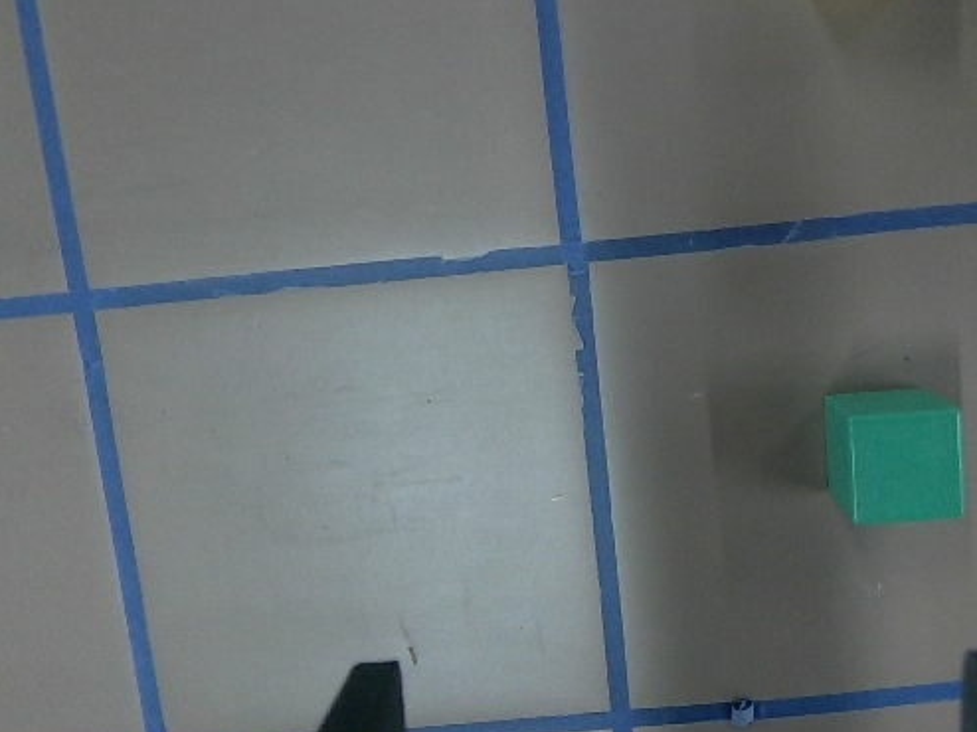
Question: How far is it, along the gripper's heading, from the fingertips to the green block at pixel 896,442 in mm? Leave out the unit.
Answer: 237

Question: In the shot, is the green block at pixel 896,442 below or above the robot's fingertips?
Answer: above

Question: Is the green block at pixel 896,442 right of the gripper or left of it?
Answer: right

